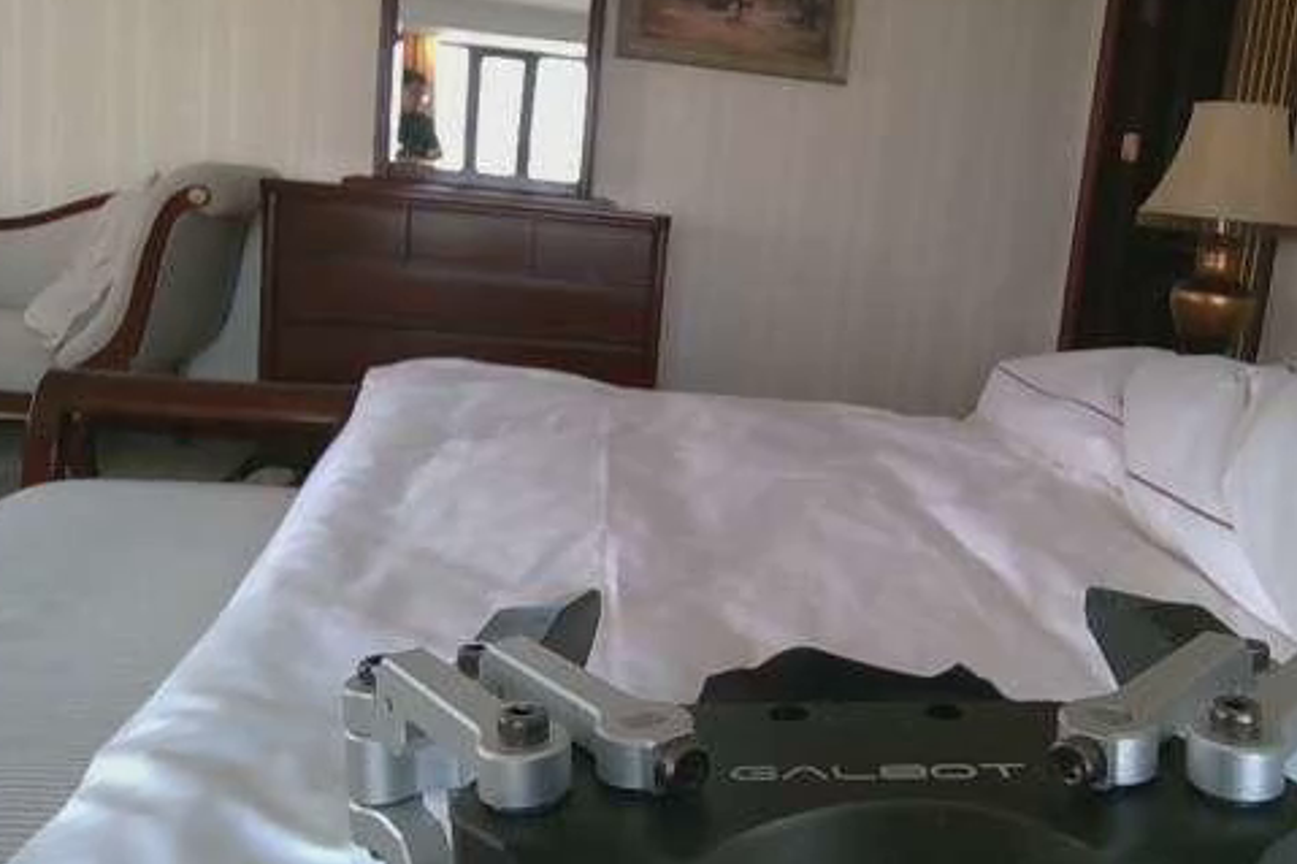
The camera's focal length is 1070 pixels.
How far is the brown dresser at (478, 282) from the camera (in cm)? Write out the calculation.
Actual size ≈ 112.9 cm
Opposite edges: (264, 279), (662, 285)
Apparent size = √((662 − 264)² + (285 − 279)²) = 398 px
Distance = focal length × actual size ÷ apparent size = 1070 × 112.9 ÷ 398 = 303.5 cm
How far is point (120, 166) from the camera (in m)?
3.314
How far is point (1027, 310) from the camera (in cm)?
402.4
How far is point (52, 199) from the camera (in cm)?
329.1
